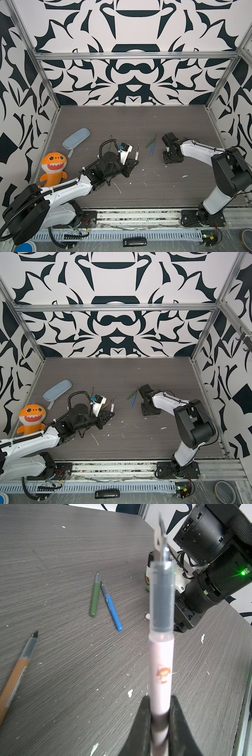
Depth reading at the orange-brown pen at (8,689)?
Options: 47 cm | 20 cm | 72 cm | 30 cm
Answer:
20 cm
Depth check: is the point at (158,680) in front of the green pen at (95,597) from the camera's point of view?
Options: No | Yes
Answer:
Yes
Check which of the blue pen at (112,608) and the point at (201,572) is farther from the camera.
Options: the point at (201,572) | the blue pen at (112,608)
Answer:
the blue pen at (112,608)
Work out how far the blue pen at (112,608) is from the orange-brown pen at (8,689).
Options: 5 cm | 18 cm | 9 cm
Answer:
18 cm
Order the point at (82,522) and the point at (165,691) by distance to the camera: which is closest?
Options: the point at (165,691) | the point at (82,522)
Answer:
the point at (165,691)
